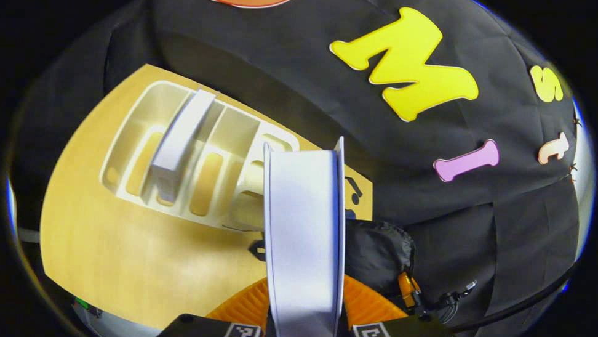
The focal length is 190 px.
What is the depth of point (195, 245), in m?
0.379
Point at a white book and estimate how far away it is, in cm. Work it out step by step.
Position in the image: (304, 240)
Opposite edges: (265, 255), (344, 255)
Size in the image = 344 - 265 = 79 px
True size: about 4.1 cm
Depth = focal length * true size / size in the image = 190 * 4.1 / 79 = 9.9 cm
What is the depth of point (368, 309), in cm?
8.5
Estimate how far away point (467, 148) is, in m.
0.498
